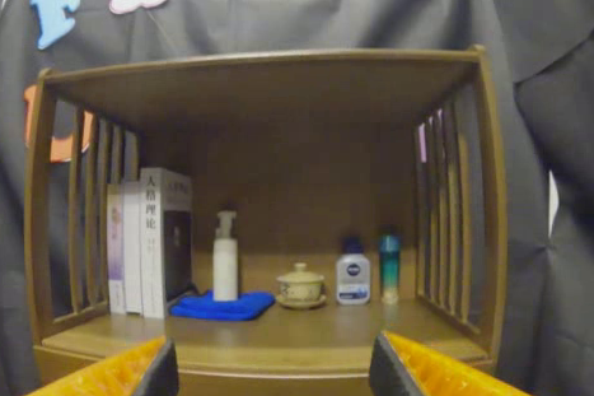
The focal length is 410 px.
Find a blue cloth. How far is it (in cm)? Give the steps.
Location: (197, 308)
Edge pixels: (173, 306), (269, 306)
Size in pixels = 269 − 173 = 96 px
Actual size ≈ 15.8 cm
Distance = focal length × actual size / size in pixels = 410 × 15.8 / 96 = 67.5 cm
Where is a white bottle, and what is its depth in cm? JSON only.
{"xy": [225, 251], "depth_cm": 72.1}
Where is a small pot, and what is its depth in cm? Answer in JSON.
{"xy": [299, 296], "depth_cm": 66.7}
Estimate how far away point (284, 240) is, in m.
0.759
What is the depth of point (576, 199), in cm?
82.9
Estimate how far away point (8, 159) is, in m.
1.106
